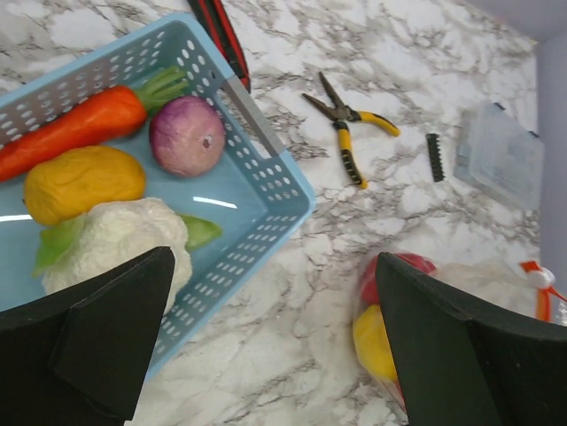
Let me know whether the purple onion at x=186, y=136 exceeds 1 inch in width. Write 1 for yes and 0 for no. 1
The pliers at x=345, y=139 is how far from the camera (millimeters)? Looks like 454 millimeters.
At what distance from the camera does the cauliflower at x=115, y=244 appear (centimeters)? Approximately 24.6 centimeters.
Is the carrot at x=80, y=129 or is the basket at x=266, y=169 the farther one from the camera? The basket is deeper.
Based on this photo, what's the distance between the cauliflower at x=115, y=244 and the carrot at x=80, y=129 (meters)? About 0.110 meters, straight-line.
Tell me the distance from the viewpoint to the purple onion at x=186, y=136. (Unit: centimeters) It's about 29.8 centimeters away.
